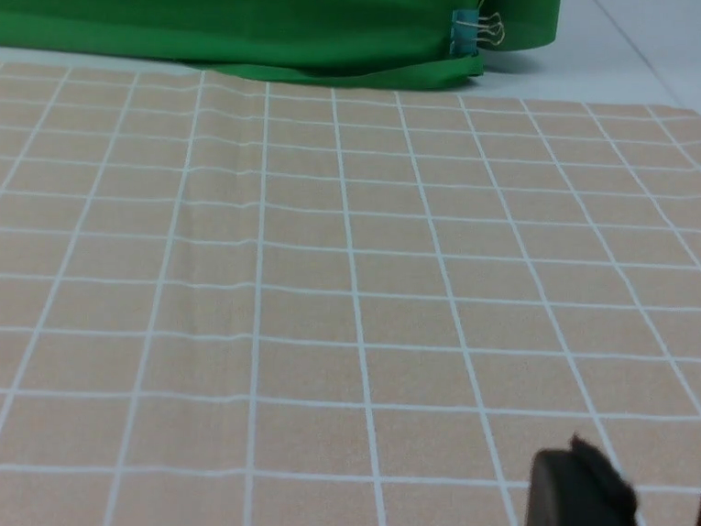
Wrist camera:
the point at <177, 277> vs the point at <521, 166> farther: The point at <521, 166>.
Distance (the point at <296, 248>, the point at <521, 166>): 18.2 centimetres.
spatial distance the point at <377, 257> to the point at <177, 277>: 10.3 centimetres.
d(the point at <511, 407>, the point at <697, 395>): 8.6 centimetres.
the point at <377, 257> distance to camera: 43.2 centimetres.
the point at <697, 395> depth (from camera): 36.3 centimetres.
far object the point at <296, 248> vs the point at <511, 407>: The point at <296, 248>.
